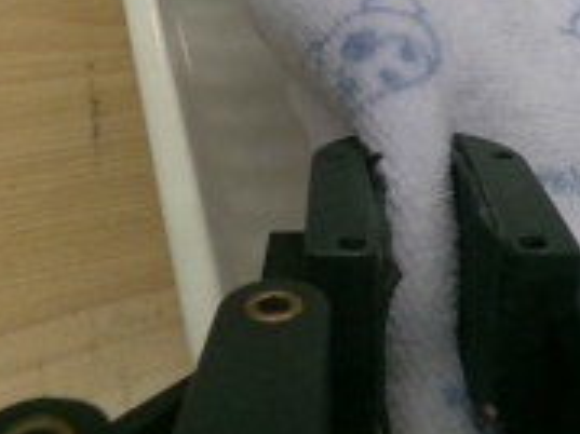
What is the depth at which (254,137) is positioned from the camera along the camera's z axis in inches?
8.10

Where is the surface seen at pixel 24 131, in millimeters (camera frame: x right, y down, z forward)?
(-77, -25, 208)

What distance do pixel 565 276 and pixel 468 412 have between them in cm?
2.5

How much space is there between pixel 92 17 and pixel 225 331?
7.41 inches

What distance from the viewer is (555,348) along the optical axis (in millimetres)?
77

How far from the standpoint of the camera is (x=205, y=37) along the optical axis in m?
0.223

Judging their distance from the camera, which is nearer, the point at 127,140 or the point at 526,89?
the point at 526,89

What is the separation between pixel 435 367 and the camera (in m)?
0.091

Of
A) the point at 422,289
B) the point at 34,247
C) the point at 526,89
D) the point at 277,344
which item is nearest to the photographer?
the point at 277,344

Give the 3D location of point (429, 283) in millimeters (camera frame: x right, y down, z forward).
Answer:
(19, 9, 94)

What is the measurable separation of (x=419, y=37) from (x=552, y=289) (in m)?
0.048

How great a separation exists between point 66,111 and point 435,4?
135 mm

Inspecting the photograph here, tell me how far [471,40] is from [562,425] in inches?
2.46

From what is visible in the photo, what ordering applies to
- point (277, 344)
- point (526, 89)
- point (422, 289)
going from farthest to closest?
point (526, 89) > point (422, 289) > point (277, 344)

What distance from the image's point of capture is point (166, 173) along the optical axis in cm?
11.0

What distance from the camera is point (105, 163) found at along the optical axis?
20.4 centimetres

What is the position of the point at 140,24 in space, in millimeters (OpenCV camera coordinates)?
(-26, -34, 121)

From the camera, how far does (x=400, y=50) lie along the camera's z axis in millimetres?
103

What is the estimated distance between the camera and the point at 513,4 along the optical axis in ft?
0.399

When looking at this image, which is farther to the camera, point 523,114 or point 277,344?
point 523,114

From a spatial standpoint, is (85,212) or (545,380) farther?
(85,212)

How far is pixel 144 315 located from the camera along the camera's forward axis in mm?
183
